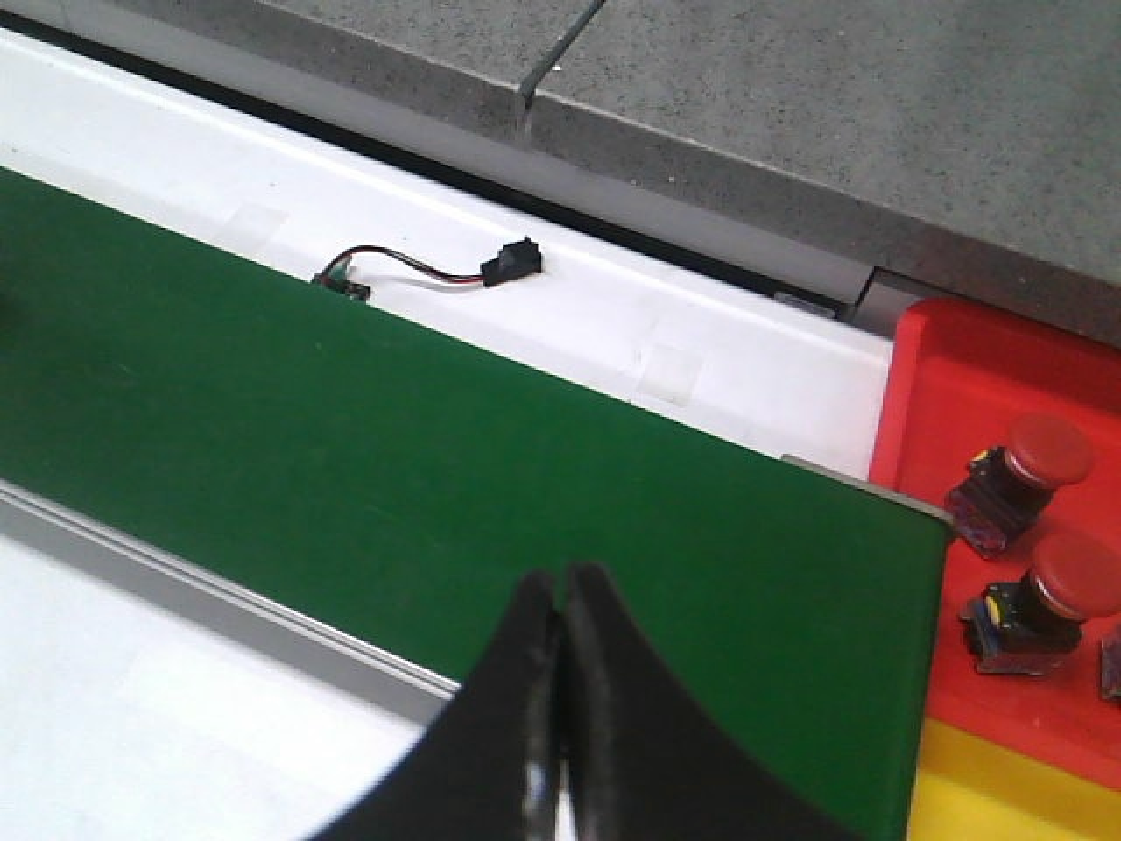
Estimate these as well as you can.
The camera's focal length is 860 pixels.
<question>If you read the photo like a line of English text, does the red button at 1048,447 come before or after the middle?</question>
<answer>after</answer>
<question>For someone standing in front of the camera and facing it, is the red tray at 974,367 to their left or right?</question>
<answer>left</answer>
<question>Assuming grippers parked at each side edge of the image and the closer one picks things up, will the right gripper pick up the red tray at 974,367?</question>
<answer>yes</answer>
